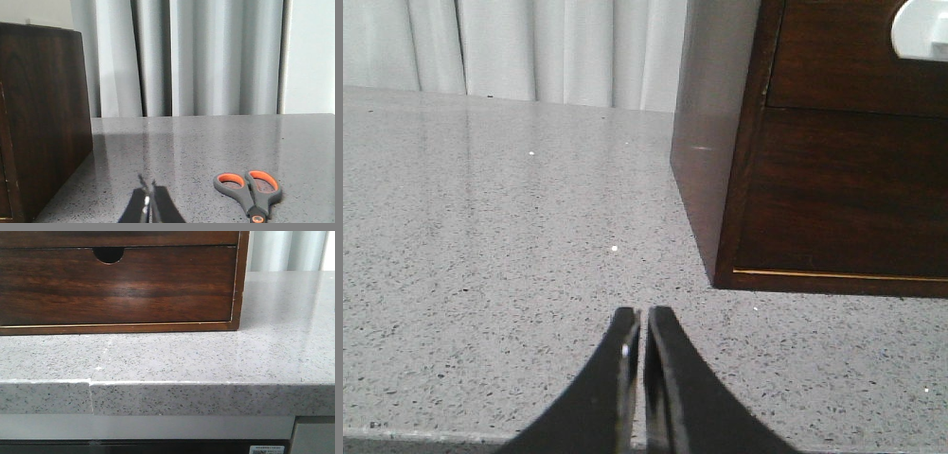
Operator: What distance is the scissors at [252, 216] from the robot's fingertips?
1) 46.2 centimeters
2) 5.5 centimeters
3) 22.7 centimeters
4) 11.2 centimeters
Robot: 3)
